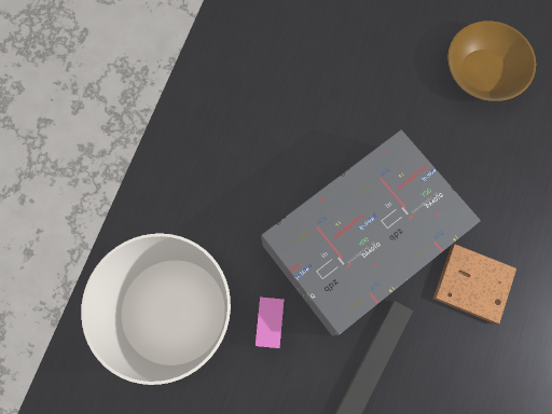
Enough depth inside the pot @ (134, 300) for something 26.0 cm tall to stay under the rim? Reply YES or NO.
NO
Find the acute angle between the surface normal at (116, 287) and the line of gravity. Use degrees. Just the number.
83
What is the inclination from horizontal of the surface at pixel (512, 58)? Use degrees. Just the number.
40
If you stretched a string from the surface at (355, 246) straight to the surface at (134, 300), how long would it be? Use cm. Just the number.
32.7
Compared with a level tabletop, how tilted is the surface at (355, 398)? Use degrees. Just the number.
0
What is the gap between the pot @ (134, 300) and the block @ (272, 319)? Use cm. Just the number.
4.2
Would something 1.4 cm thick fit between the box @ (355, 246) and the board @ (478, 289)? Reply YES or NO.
NO
